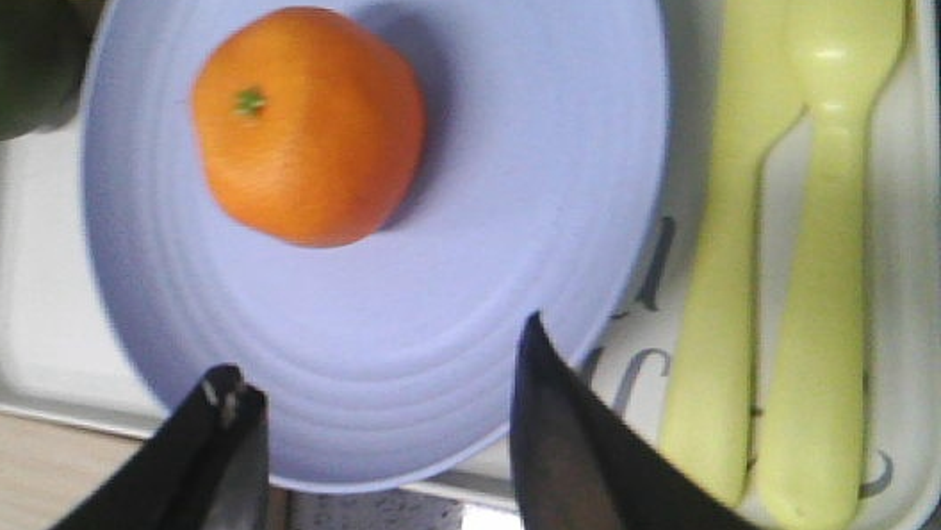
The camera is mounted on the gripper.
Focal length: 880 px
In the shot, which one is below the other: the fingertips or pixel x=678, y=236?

the fingertips

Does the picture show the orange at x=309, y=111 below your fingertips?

no

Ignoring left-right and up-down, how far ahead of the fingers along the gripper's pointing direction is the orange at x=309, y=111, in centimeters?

12.8

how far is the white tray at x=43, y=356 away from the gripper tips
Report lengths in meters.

0.300

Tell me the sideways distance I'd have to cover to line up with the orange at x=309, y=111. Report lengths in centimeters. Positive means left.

+1.9

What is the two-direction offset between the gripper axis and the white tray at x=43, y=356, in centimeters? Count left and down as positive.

+14.2, +13.0

